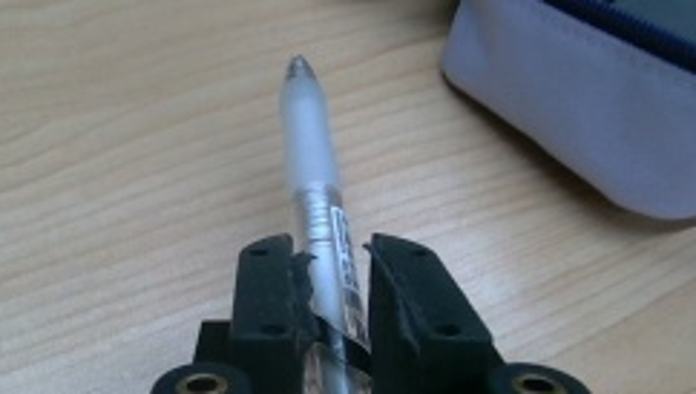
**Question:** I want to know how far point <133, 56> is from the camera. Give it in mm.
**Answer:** 204

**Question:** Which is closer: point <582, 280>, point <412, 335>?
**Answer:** point <412, 335>

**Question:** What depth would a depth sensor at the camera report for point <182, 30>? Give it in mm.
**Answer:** 217

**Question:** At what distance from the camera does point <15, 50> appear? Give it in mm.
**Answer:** 199

